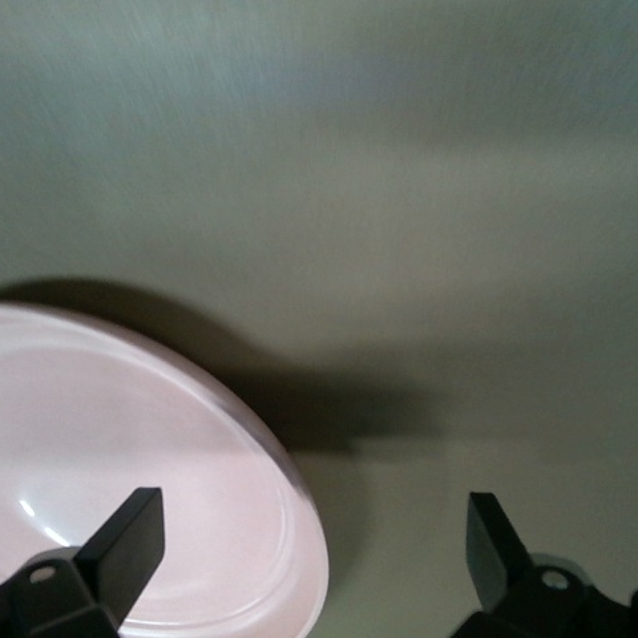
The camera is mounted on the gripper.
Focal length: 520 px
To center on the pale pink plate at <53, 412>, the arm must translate left.
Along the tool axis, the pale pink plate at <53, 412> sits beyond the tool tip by 3.2 cm.
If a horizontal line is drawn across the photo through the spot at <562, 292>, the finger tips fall below it.
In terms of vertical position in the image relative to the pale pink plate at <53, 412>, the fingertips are further down.
